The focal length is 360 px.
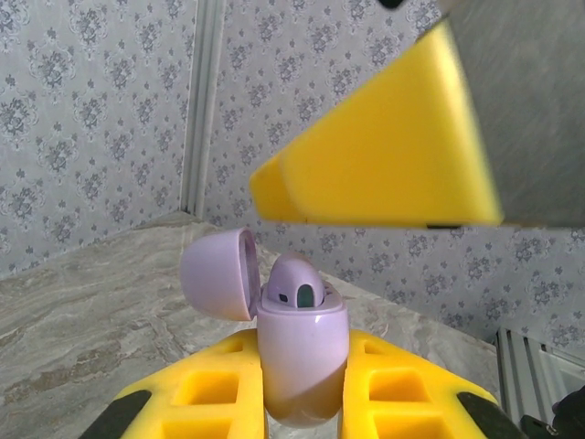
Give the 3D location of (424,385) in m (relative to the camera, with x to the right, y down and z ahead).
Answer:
(0.023, 0.030, 0.064)

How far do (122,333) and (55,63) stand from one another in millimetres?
396

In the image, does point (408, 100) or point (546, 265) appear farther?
point (546, 265)

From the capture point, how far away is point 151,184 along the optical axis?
0.769m

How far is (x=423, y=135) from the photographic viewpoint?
0.204 feet

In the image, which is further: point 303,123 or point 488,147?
point 303,123

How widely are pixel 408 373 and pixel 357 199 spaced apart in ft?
0.115

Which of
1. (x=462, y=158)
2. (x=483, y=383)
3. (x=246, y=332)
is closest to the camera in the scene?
(x=462, y=158)

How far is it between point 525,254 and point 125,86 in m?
0.765

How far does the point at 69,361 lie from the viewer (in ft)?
1.385

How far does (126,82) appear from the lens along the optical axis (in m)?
0.629

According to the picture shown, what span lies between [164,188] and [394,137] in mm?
811

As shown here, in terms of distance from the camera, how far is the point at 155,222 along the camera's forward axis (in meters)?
0.770

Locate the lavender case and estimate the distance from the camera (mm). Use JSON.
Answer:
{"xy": [303, 343], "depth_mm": 70}

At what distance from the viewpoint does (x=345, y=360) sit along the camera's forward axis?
0.238ft

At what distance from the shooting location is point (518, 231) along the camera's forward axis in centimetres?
62.0

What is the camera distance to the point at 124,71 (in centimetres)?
61.8

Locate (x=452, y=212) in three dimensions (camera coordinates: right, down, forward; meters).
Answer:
(0.027, -0.001, 0.063)
